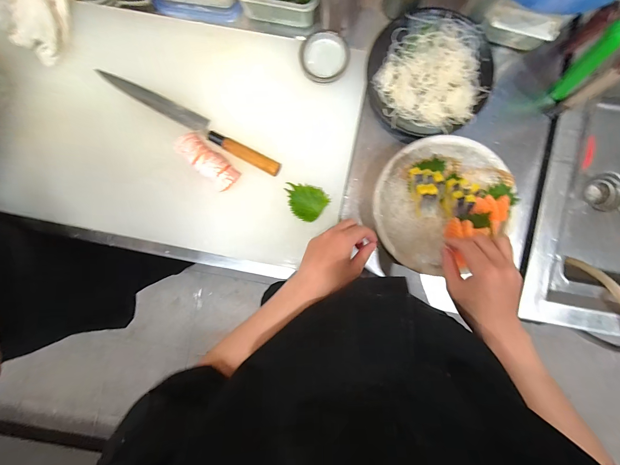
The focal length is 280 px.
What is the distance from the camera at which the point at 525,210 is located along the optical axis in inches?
19.99

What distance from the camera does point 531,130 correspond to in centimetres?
50.3

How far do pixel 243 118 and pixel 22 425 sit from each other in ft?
5.77

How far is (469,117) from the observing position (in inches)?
18.58

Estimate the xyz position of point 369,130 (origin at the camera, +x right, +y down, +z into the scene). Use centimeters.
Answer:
(11.0, -18.8, 51.6)

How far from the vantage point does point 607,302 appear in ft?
1.71

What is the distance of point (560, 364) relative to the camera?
138.2 centimetres

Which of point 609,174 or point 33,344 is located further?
point 609,174

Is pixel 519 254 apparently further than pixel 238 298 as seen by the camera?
No

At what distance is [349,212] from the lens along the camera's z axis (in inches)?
20.09

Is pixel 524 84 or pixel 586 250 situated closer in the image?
pixel 524 84

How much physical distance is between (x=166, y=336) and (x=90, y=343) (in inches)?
14.21

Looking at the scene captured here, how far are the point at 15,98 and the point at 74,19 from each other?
170 mm

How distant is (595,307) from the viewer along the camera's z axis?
50.6cm

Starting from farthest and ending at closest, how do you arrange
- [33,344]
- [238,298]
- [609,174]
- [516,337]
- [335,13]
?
[238,298], [609,174], [33,344], [335,13], [516,337]

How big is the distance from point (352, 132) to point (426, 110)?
12.9 centimetres

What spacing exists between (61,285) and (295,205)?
1.699 feet

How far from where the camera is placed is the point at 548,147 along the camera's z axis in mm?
499

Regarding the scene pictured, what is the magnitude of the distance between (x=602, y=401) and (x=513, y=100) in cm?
163.3

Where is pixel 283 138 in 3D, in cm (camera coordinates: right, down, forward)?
(-4.8, -17.2, 51.2)

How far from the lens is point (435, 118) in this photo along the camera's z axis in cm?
47.7

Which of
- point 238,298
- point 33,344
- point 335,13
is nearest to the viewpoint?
point 335,13

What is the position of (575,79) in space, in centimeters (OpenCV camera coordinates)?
(42.5, -24.6, 45.0)
